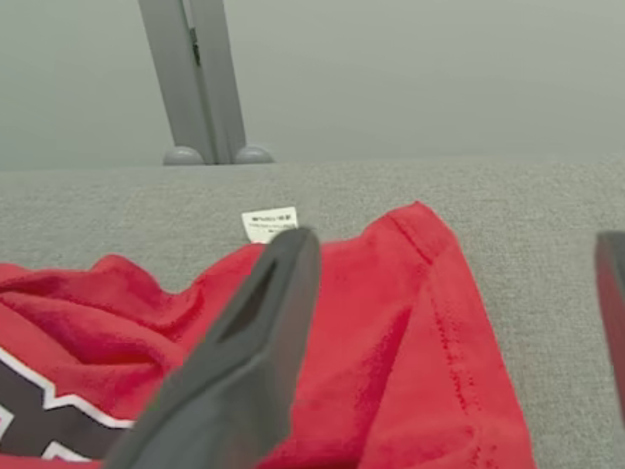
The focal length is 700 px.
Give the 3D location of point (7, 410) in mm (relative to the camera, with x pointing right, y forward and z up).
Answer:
(-88, 226, -51)

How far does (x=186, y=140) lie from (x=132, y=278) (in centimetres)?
48.7

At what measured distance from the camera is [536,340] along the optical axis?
0.272 m

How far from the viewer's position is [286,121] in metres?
0.733

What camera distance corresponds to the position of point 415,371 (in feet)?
0.750

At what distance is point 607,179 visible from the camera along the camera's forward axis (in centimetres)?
38.0

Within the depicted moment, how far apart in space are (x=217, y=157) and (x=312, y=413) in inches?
21.95

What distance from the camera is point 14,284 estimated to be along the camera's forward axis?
280 mm

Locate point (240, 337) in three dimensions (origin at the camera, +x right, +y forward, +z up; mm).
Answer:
(-8, 89, -12)

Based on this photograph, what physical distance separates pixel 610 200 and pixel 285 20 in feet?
1.352

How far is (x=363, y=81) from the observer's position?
699 millimetres

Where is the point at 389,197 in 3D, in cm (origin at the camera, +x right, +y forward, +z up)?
(4.2, 38.3, 2.1)

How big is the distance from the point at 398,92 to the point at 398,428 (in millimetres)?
534

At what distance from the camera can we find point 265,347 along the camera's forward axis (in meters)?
0.087

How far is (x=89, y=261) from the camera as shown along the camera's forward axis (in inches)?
13.83

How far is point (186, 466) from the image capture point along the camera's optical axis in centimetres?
7.3
